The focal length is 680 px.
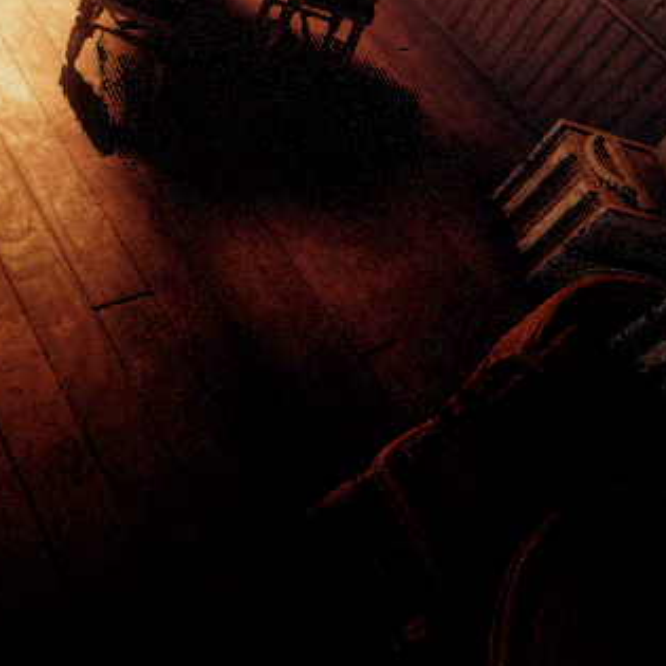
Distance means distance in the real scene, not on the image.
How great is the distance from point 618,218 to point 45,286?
2636 mm

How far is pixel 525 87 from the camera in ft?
16.3

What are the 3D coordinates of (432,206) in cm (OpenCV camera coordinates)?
(52, -71, 386)

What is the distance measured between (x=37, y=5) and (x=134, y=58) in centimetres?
57

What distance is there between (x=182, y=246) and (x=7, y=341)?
2.90ft

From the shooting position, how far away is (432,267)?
355cm

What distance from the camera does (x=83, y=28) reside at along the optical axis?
9.33 feet

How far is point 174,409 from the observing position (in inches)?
94.0

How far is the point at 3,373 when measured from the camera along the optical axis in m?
2.15

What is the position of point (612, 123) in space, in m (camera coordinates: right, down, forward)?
(1.75, -1.35, 4.63)

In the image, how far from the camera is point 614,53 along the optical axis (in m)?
4.51

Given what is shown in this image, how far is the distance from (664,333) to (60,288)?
285 cm

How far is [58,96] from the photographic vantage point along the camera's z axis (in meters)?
3.01

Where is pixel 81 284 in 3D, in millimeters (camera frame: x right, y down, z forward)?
(-980, -189, 2493)

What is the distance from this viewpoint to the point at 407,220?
368cm

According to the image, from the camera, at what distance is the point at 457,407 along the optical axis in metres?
1.76
